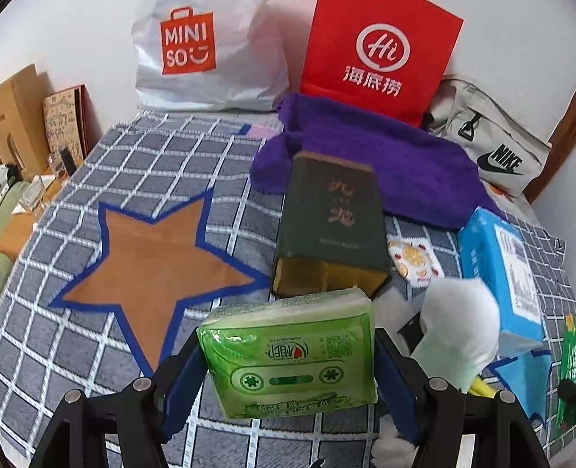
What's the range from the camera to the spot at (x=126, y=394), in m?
0.060

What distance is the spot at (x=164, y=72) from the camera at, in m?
0.299

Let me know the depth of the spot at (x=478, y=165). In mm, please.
411

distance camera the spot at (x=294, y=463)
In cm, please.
12.3

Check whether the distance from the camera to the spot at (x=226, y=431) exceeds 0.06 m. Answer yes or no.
Yes.

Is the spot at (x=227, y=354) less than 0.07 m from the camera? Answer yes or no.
No.

